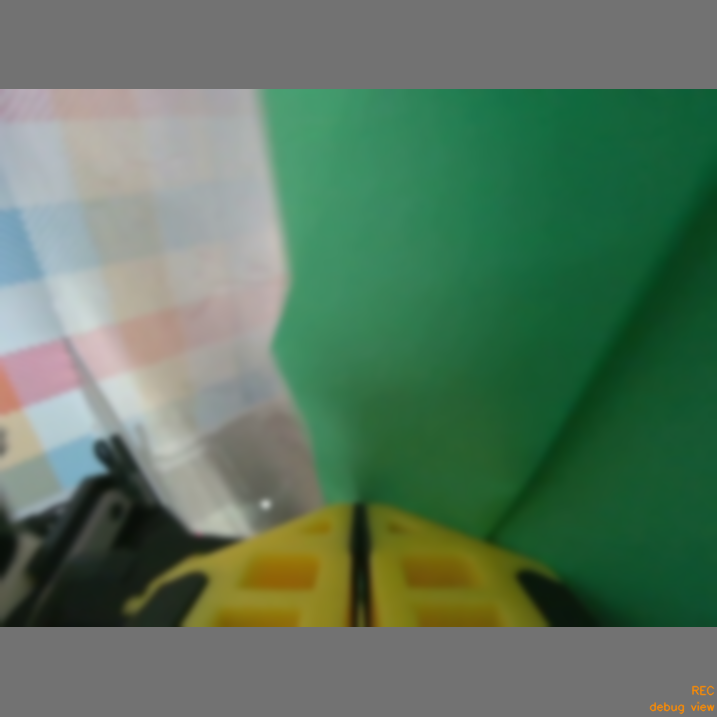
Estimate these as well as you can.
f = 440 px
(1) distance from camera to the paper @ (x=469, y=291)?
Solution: about 2.2 inches
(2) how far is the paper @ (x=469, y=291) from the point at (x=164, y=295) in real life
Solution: about 5.5 inches
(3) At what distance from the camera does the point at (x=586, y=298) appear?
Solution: about 1.8 inches
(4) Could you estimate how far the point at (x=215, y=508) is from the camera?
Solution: about 8.8 inches
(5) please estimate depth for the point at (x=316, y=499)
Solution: about 4.6 inches
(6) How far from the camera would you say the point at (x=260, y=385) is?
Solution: about 4.8 inches
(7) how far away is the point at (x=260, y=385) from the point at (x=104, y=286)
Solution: about 6.9 inches
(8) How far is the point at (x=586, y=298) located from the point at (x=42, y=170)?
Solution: about 13.1 inches
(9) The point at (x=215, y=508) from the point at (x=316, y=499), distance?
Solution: about 5.1 inches
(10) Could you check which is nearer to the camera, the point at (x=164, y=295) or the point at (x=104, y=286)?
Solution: the point at (x=164, y=295)
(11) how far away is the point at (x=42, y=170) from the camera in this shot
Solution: about 10.6 inches
